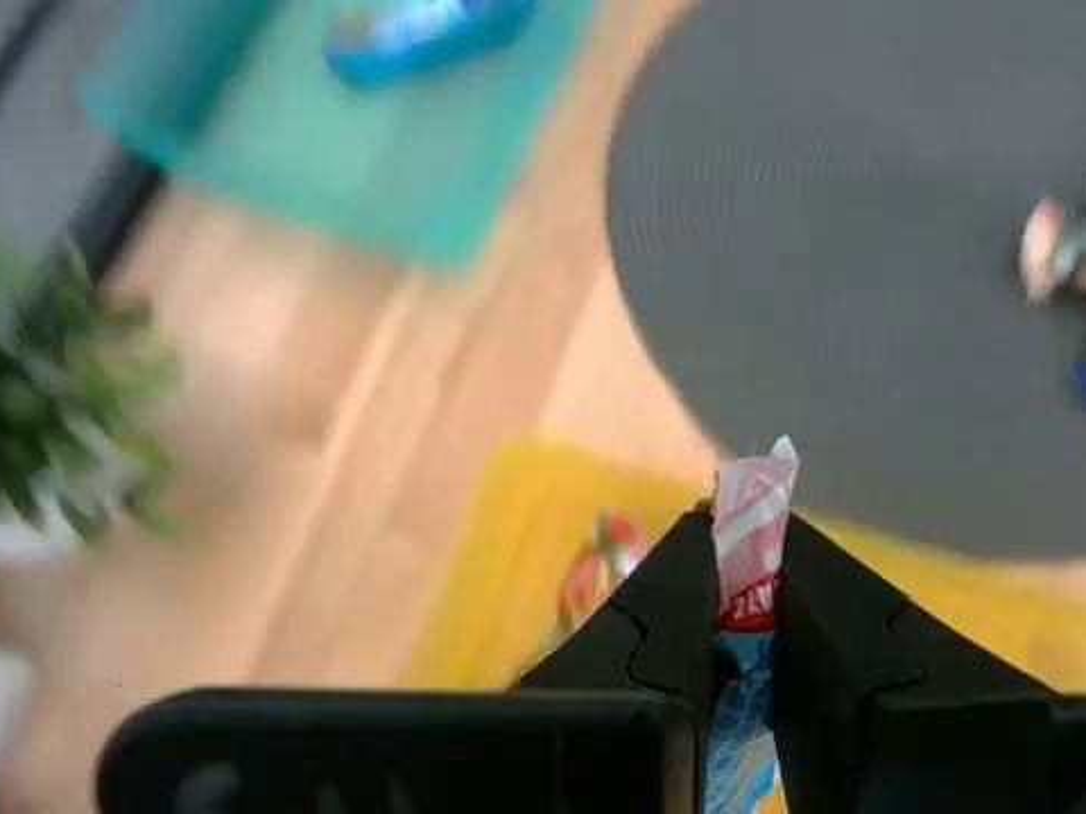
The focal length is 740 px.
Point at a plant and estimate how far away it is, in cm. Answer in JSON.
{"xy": [37, 369], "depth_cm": 27.2}
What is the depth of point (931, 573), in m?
0.324
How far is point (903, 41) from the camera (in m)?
0.407
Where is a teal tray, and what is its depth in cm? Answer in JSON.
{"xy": [385, 166], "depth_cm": 39.5}
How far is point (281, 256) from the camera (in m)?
0.381
